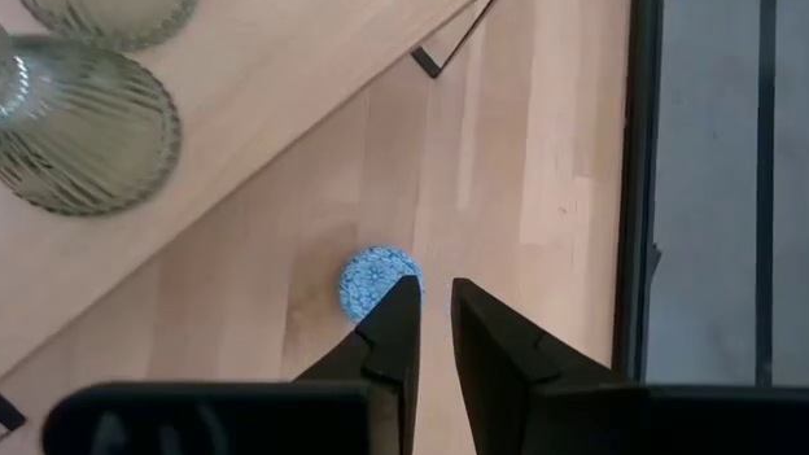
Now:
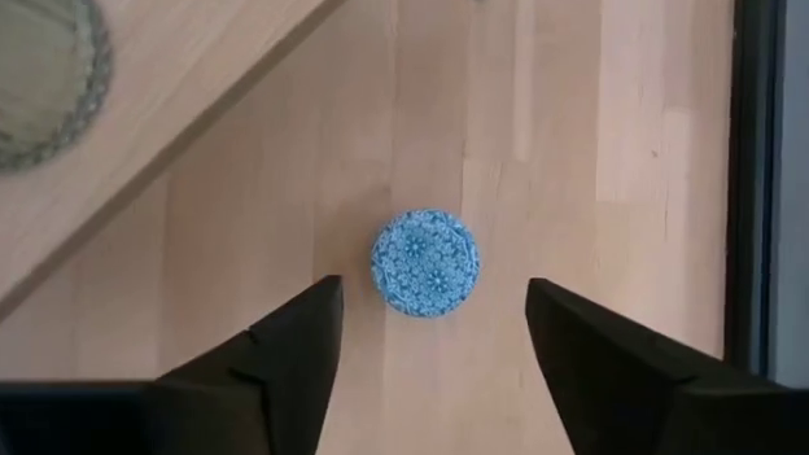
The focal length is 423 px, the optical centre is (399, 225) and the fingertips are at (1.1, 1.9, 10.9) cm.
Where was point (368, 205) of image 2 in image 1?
[340, 239]
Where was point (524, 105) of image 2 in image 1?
[466, 167]
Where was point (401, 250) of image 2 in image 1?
[364, 278]
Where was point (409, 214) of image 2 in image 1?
[371, 250]
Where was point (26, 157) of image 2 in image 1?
[117, 207]
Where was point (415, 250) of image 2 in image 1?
[375, 279]
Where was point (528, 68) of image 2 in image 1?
[471, 137]
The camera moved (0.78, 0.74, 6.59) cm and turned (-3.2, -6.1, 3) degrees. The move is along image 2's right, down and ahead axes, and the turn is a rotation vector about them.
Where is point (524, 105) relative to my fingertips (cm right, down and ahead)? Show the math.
Match in image 1: (466, 167)
Lens distortion: small
Corrected for the turn = (466, 167) rotated by (3.2, 6.1, -3) degrees = (510, 136)
Shift in y = 136 - 105 = 31 px
Pixels from centre = 136 - 225 = -89 px
Depth = (focal length × move down - pixels from centre × move ahead) / shift = (423 × 0.74 - (-89) × 6.59) / 31 = (313.02 - (-586.51)) / 31 = 899.53 / 31 = 29.0 cm
Right of the camera = (x - centre x) × depth / focal length = (524 - 399) × 29.0 / 423 = 8.6 cm
Down from the camera = (y - centre y) × depth / focal length = (105 - 225) × 29.0 / 423 = -8.2 cm
Offset = (right, down, depth) - fingertips = (8.6, -8.2, 29.0) - (1.1, 1.9, 10.9) = (7.5, -10.1, 18.1) cm
Between the fingers? no
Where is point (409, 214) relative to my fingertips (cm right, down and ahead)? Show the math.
Match in image 1: (371, 250)
Lens distortion: small
Corrected for the turn = (371, 250) rotated by (3.2, 6.1, -3) degrees = (417, 227)
Shift in y = 227 - 214 = 13 px
Pixels from centre = 227 - 225 = 2 px
Depth = (focal length × move down - pixels from centre × move ahead) / shift = (423 × 0.74 - 2 × 6.59) / 13 = (313.02 - 13.18) / 13 = 299.84 / 13 = 23.1 cm
Right of the camera = (x - centre x) × depth / focal length = (409 - 399) × 23.1 / 423 = 0.5 cm
Down from the camera = (y - centre y) × depth / focal length = (214 - 225) × 23.1 / 423 = -0.6 cm
Offset = (right, down, depth) - fingertips = (0.5, -0.6, 23.1) - (1.1, 1.9, 10.9) = (-0.6, -2.5, 12.2) cm
Between the fingers? no
